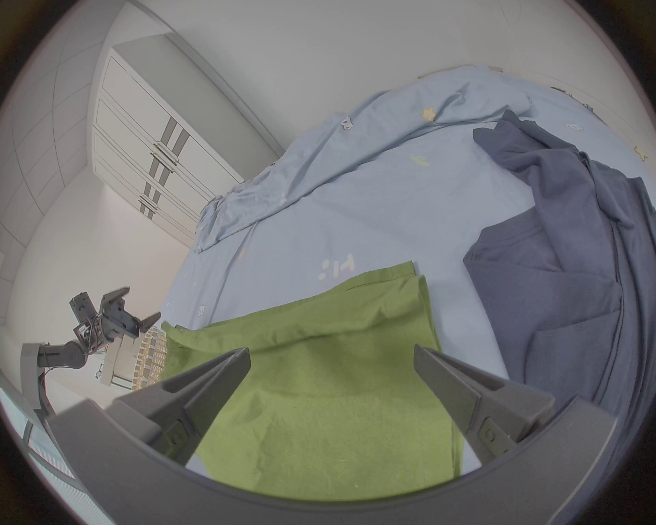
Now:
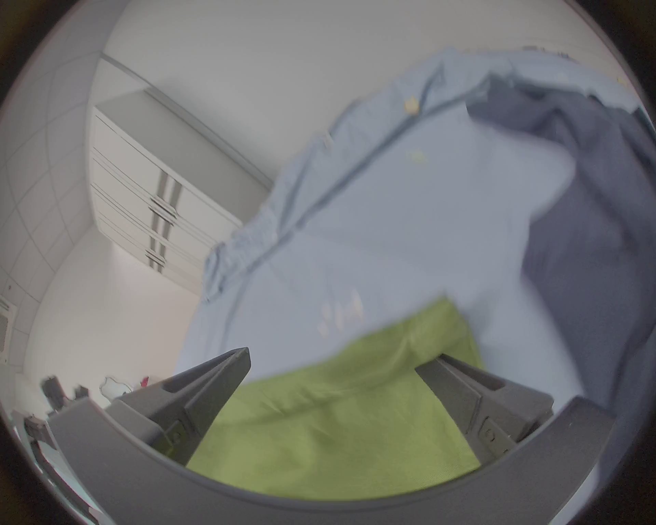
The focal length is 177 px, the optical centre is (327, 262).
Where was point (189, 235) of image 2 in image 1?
[187, 184]
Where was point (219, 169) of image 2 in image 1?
[229, 123]
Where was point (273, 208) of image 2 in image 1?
[285, 174]
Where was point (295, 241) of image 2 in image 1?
[302, 207]
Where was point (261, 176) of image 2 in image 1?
[269, 137]
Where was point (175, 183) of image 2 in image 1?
[183, 131]
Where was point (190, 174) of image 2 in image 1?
[199, 123]
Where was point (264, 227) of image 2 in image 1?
[273, 190]
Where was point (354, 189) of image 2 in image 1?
[362, 175]
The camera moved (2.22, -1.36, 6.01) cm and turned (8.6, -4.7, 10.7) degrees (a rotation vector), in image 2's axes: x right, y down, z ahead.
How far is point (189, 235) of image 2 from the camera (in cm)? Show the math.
Same point in image 1: (187, 184)
Lens distortion: too large to triangulate
Depth ≈ 118.2 cm
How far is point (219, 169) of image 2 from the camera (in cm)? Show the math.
Same point in image 1: (229, 123)
Lens distortion: too large to triangulate
Depth ≈ 106.6 cm
